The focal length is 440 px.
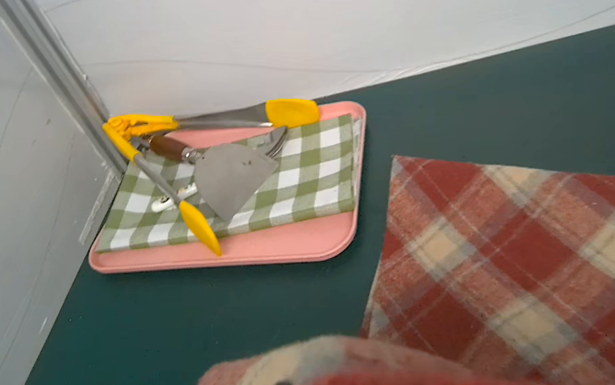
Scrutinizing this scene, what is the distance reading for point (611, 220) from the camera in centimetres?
34.8

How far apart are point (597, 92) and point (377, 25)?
24.4 cm

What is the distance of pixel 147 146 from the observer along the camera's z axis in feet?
1.91

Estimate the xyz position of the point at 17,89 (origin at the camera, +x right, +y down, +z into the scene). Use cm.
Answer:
(-33.9, -11.3, 51.0)

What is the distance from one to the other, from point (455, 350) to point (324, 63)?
36.7 cm

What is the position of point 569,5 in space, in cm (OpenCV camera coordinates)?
(30.3, -20.3, 50.5)

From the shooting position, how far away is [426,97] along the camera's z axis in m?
0.53

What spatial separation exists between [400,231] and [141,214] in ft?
1.00

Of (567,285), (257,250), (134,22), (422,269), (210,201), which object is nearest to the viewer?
(567,285)

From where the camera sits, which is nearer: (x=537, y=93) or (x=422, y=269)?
(x=422, y=269)

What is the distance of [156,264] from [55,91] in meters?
0.27

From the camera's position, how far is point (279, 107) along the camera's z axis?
0.55 meters

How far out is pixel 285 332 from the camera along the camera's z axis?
378 mm

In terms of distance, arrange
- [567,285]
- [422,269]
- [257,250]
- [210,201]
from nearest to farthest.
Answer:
[567,285] < [422,269] < [257,250] < [210,201]

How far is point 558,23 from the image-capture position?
0.52m

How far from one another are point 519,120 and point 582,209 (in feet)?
0.41

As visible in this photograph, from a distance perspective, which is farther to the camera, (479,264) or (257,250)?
(257,250)

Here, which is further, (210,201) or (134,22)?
(134,22)

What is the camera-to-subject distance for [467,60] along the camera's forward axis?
0.55 m

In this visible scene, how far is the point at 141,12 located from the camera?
21.16 inches

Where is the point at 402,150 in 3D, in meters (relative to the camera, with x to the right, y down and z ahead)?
(0.102, -0.044, 0.482)

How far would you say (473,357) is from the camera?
31.5cm

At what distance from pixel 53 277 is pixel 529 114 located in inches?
21.74
